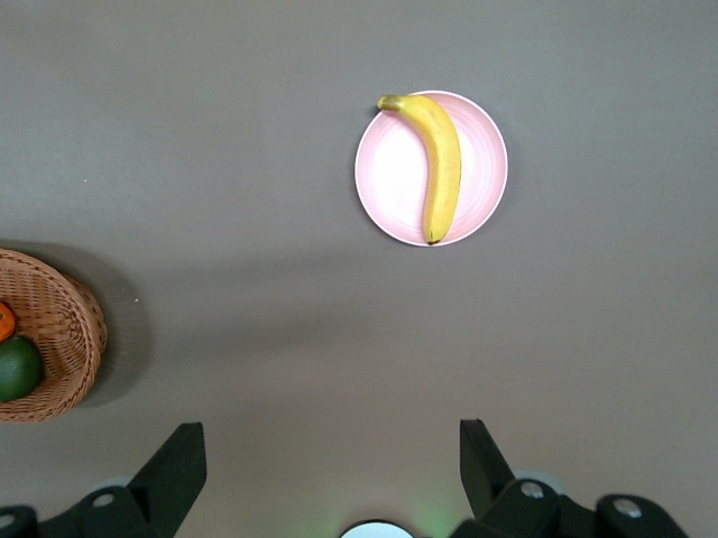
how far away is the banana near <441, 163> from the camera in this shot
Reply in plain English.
From where the picture was taken, the banana near <441, 163> is about 540 mm away.
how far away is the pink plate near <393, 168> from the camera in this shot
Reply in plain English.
From where the picture was taken, the pink plate near <393, 168> is about 576 mm away.
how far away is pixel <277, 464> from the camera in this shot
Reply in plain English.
From where the picture was taken, pixel <277, 464> is about 679 mm away.
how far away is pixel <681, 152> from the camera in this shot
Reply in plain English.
From where the picture was taken, pixel <681, 152> is about 573 mm away.
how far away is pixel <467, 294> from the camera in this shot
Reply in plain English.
From where the picture was taken, pixel <467, 294> is about 617 mm away.
